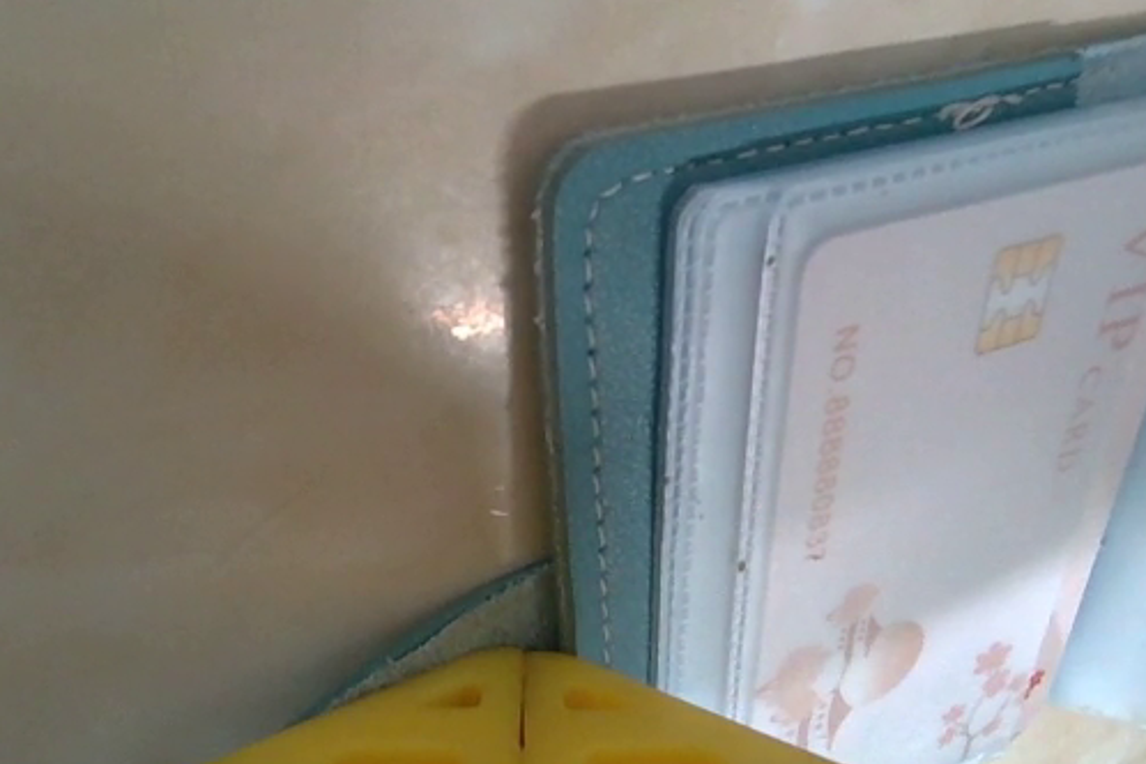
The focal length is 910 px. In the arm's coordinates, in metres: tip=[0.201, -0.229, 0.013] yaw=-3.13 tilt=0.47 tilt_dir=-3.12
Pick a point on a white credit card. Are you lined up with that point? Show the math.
White credit card: at (958, 362)
Where the gripper would land: (515, 681)
Offset right in the image ≈ 0.044 m
Offset up in the image ≈ 0.033 m
Image right, in the arm's axes = (cos(yaw), sin(yaw)) = (cos(-3.13), sin(-3.13)) = (-1.000, -0.012)
Image up, in the arm's axes = (-sin(yaw), cos(yaw)) = (0.012, -1.000)
Move = offset right × image right + offset up × image up = 0.044 × (-1.000, -0.012) + 0.033 × (0.012, -1.000) = (-0.044, -0.034) m
Target = tip + move = (0.201, -0.229) + (-0.044, -0.034) = (0.157, -0.263) m
Length of the move = √((-0.044)² + (-0.034)²) = 0.056 m
Lined up (within 0.02 m)? 0.056 ≥ 0.02, so no
